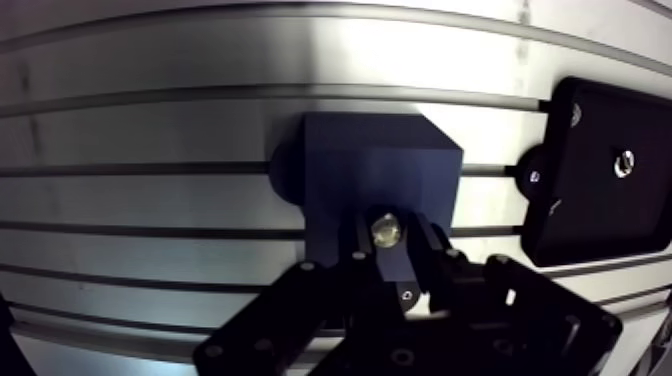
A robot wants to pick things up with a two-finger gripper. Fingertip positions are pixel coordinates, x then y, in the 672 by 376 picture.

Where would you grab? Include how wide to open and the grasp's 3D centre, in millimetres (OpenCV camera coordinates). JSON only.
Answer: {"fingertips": [[610, 184], [631, 138]], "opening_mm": 44, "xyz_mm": [250, -25, 248]}

